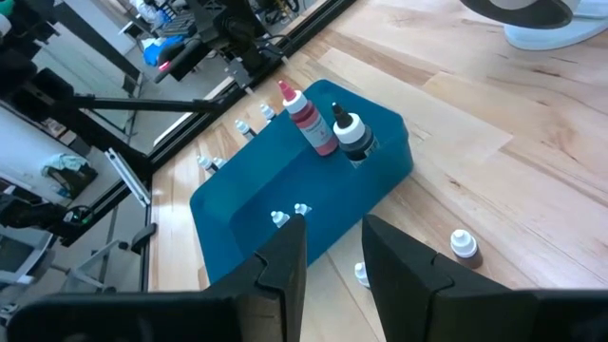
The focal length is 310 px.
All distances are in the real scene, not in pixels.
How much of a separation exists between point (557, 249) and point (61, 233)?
0.921 m

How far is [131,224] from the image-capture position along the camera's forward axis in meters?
2.517

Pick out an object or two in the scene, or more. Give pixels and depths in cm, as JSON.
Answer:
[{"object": "red-topped bottle", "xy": [306, 117], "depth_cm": 38.7}]

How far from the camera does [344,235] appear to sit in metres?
0.340

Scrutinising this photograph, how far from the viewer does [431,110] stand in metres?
0.379

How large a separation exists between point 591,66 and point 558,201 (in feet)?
0.517

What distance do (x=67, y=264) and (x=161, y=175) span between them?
268.0 centimetres

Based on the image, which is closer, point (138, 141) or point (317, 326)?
point (317, 326)

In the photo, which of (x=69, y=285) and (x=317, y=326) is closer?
(x=317, y=326)

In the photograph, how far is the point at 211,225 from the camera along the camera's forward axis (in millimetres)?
417

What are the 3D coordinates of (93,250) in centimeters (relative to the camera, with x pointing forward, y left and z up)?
(258.2, 178.3, -65.3)

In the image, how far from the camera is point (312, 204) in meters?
0.392

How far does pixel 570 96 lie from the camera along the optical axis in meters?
0.294

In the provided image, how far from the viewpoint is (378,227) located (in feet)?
0.306

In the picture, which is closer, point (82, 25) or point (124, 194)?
point (124, 194)

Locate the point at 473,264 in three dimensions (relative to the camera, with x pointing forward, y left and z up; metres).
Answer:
(0.246, -0.135, -0.073)

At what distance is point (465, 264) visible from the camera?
25.0cm

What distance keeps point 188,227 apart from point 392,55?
437mm
